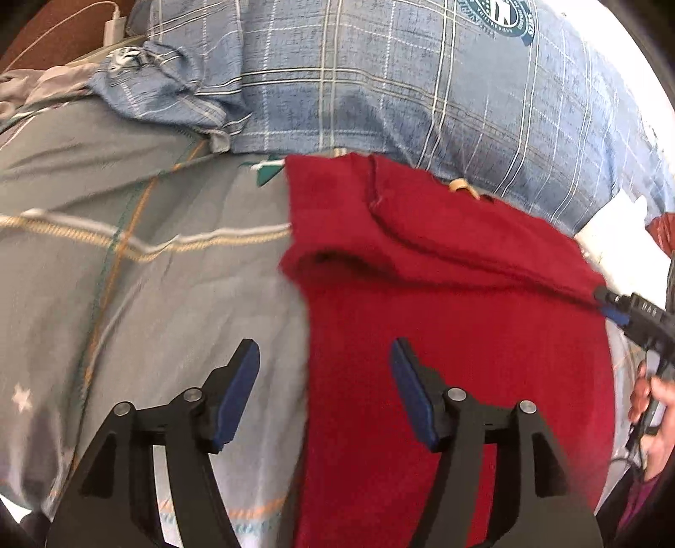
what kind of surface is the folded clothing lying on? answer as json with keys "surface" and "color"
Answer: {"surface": "fabric sheet", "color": "grey"}
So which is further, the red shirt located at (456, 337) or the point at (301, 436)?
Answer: The red shirt located at (456, 337), it's more distant.
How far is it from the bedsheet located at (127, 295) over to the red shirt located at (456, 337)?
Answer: I get 240 mm.
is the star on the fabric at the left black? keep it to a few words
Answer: no, the star is white
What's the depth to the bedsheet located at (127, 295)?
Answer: Depth: 155 mm.
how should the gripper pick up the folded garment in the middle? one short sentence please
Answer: pinch a folded edge gently and lift slowly so it doesn't unfold.
